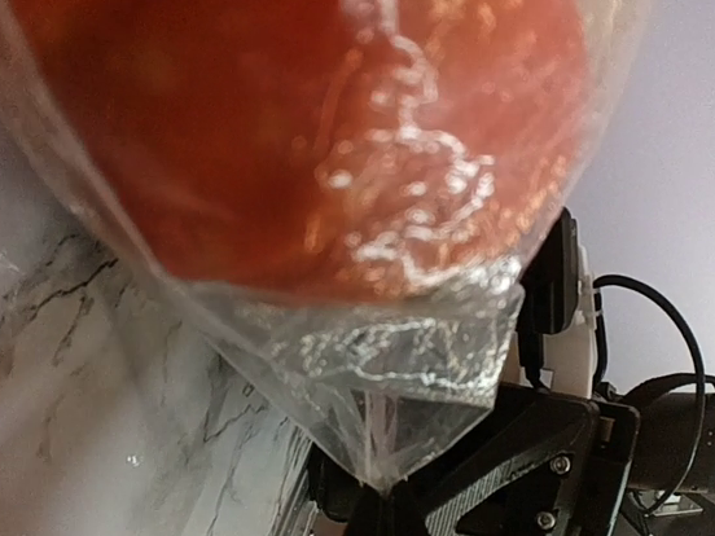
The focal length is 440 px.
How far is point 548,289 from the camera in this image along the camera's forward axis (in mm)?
149

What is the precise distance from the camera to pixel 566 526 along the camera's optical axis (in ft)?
0.439

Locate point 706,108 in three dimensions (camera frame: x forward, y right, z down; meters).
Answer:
(0.361, 0.392, -0.183)

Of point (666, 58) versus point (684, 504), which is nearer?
point (666, 58)

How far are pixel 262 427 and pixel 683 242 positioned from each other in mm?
520

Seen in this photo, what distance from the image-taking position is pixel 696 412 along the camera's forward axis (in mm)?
162

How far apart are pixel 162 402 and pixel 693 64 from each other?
55.0 cm

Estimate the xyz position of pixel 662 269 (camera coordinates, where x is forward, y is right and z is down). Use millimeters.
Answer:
(457, 382, 2)

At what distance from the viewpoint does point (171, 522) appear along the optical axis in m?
0.112

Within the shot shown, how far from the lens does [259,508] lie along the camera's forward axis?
0.191 m

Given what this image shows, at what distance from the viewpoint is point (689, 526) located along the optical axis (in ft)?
1.586

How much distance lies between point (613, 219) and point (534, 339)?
1.228 feet

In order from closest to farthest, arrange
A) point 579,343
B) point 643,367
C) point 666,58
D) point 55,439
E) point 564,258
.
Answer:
point 55,439
point 564,258
point 579,343
point 666,58
point 643,367

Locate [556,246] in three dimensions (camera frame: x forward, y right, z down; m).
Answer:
(0.145, 0.071, -0.008)

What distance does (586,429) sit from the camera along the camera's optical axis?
0.129m

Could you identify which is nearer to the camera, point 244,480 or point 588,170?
point 244,480

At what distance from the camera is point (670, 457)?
160mm

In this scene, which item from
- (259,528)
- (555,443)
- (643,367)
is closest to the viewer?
(555,443)

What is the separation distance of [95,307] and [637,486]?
239 mm

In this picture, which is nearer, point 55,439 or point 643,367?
point 55,439

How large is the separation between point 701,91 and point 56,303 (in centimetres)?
56.2

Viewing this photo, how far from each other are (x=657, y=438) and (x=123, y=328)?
8.86 inches

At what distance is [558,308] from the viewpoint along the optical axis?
0.148 m
